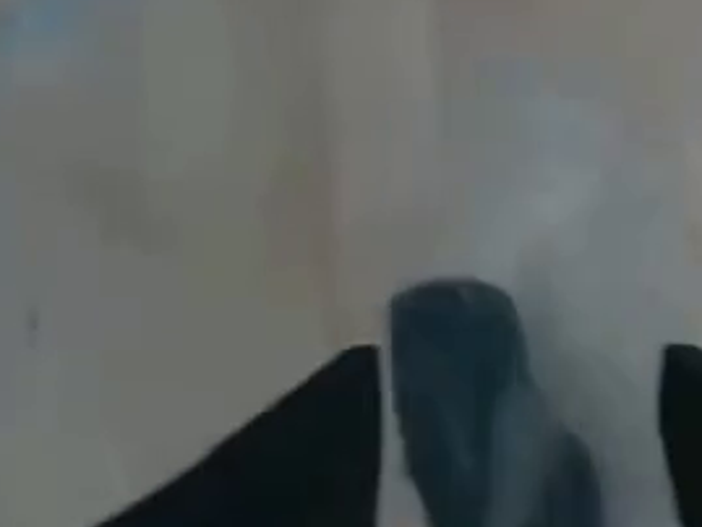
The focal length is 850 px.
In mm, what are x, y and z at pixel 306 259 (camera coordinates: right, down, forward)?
(-15, -2, 301)

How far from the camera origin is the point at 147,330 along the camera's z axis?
323mm

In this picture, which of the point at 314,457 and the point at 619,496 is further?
the point at 619,496

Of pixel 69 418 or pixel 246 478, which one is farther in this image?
pixel 69 418

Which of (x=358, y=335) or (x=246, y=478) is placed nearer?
(x=246, y=478)

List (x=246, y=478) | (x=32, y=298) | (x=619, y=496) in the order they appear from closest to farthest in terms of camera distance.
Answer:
(x=246, y=478), (x=619, y=496), (x=32, y=298)

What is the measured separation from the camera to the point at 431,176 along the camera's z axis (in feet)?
0.947

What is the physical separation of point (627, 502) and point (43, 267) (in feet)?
0.801

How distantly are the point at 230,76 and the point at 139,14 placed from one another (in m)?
0.065

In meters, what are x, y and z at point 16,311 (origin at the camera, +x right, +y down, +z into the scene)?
(-0.132, 0.019, 0.354)

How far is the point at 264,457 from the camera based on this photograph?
0.245 ft

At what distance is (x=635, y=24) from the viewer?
0.272 meters

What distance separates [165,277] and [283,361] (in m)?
0.063

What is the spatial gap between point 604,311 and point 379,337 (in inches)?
2.88

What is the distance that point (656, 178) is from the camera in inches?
9.98

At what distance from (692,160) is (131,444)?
213 mm

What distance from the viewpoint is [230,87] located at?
1.119 ft

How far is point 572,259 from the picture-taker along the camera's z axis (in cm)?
25.8

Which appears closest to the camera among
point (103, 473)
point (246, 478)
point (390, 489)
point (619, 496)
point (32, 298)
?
point (246, 478)

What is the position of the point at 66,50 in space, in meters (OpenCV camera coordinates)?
(-0.125, -0.095, 0.389)

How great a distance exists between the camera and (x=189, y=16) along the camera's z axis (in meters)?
0.363

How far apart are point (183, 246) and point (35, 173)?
0.091 metres

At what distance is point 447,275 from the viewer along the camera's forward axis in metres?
0.275
